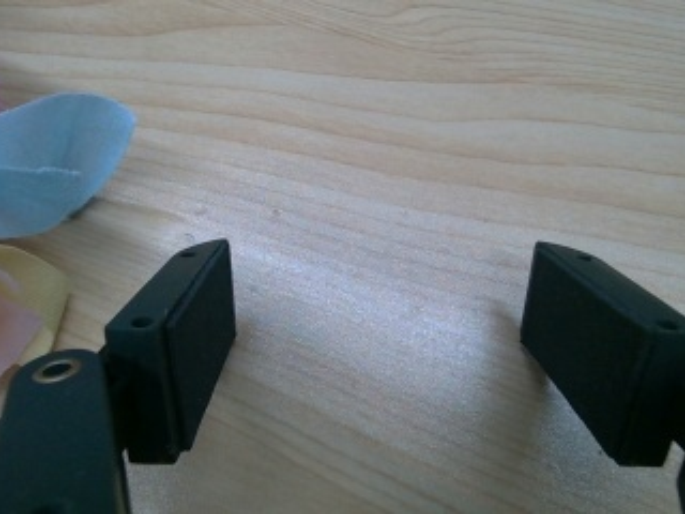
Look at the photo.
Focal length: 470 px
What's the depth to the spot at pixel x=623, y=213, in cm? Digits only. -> 12.1
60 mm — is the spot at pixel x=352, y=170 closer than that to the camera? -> No.
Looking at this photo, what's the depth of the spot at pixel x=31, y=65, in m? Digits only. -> 0.147
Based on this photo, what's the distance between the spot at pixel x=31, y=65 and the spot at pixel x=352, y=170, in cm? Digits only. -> 11.0
